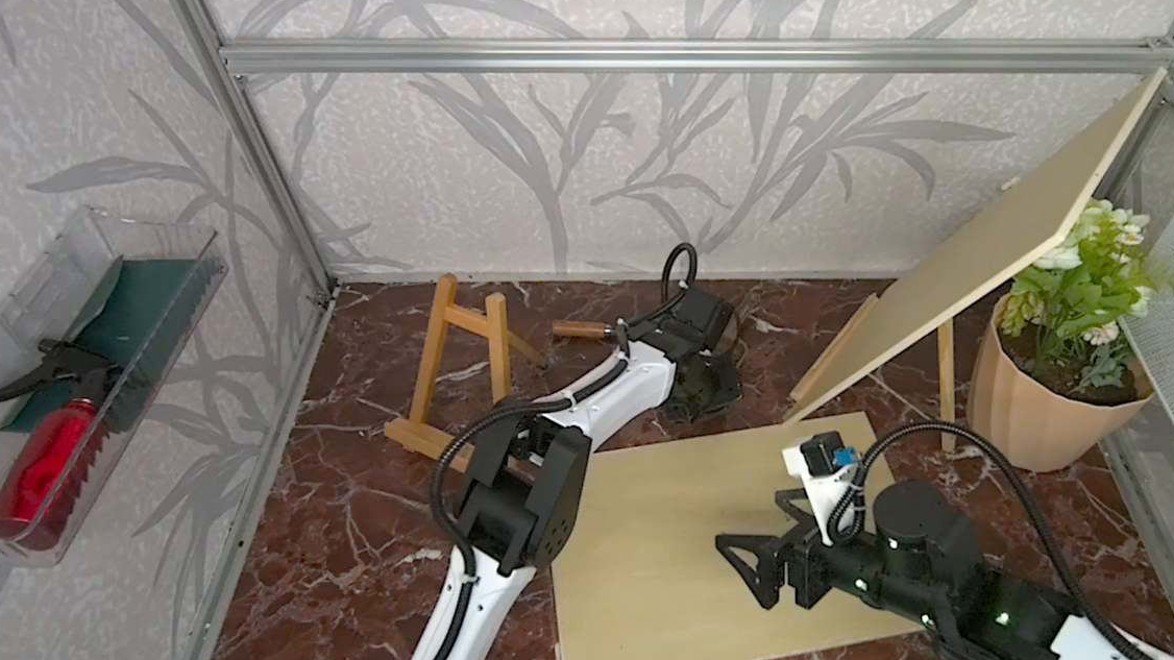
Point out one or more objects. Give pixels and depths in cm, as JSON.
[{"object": "beige ribbed flower pot", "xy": [1040, 398], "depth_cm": 86.9}, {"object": "green white-flowered plant", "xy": [1081, 300], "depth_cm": 84.0}]
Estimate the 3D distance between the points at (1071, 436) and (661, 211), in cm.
63.6
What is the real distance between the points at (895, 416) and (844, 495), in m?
0.45
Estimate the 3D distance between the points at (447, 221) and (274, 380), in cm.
34.8
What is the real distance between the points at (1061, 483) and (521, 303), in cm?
80.3
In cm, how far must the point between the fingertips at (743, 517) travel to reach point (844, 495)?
13.1
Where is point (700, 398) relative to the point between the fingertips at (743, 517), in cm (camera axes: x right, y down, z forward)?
-3.2, -10.4, 18.4
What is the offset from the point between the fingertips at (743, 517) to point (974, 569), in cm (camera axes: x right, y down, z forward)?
15.9, 0.4, -16.3
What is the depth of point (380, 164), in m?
1.10
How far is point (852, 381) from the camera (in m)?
0.83
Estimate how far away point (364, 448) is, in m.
1.03
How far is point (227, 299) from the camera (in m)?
1.02
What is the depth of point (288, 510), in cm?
97.7
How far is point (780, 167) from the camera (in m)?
1.12
